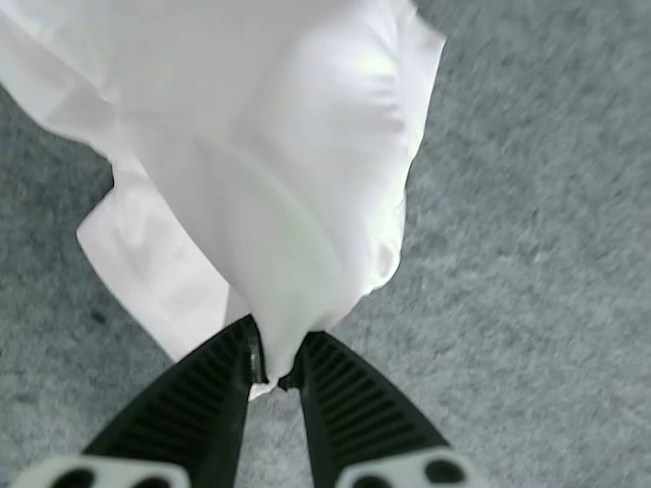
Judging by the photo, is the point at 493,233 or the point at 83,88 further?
the point at 493,233

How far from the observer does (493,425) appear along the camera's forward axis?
0.873ft

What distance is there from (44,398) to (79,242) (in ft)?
0.301

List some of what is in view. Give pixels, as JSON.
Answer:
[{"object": "white shirt", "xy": [276, 153]}]

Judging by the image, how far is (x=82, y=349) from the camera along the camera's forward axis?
0.242m

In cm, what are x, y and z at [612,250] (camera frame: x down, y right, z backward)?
(0.3, 14.8, -24.4)

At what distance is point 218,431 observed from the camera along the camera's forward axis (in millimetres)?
87

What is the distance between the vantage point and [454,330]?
9.83 inches

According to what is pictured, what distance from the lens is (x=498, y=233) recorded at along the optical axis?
0.238 metres

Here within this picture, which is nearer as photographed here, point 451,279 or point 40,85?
point 40,85

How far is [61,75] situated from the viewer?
192mm

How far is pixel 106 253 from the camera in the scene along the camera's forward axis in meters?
0.222

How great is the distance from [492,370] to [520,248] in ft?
0.232

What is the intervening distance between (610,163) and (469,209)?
75 mm

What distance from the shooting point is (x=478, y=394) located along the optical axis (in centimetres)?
26.0

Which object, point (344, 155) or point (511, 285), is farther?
point (511, 285)

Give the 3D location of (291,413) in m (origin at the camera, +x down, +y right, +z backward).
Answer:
(0.095, -0.023, -0.257)

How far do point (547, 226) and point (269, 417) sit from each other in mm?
182
